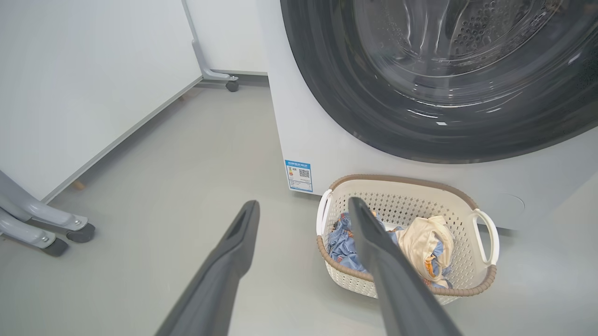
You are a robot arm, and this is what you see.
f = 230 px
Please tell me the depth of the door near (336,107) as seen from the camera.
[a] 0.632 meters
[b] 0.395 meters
b
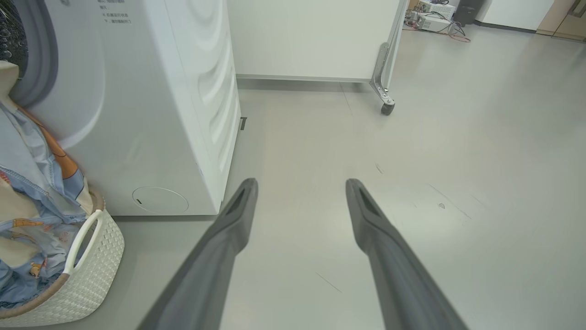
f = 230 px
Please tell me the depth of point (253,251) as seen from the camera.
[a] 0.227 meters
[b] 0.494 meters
b
